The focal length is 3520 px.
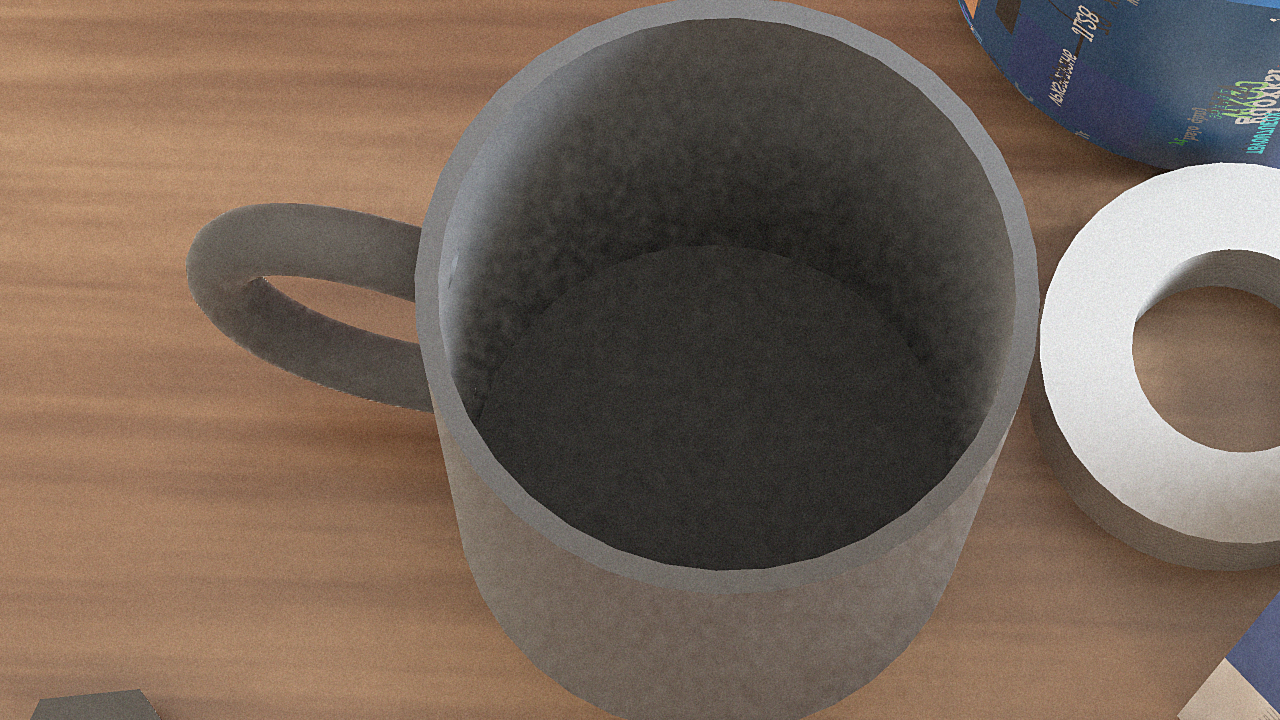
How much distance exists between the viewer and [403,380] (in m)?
0.521

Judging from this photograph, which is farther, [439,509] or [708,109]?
[439,509]

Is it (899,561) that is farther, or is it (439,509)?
(439,509)

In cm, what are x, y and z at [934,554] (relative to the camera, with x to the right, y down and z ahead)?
(3.9, 2.6, 47.0)

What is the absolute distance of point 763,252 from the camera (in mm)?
552

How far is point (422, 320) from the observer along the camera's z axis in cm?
44.8

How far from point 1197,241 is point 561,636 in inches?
4.66

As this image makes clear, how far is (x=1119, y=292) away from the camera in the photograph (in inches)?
21.03

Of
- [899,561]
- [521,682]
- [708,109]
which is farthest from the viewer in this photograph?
[521,682]

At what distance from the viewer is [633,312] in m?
0.549

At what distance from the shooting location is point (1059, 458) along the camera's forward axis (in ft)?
1.764

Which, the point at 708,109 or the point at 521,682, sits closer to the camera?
the point at 708,109

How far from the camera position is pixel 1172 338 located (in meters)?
0.552

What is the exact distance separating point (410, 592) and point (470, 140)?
10.8 centimetres

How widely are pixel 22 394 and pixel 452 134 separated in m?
0.079

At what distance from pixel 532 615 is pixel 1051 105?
122mm

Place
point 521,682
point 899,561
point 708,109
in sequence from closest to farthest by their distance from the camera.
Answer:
point 899,561
point 708,109
point 521,682

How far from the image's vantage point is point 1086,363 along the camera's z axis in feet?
1.743

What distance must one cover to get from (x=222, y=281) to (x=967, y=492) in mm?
108

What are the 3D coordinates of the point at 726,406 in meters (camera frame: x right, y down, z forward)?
(0.013, 0.007, 0.545)

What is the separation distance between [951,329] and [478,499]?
89 millimetres

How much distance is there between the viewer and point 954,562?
0.518m

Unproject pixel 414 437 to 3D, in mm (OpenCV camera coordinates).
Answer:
(-35, 12, 548)
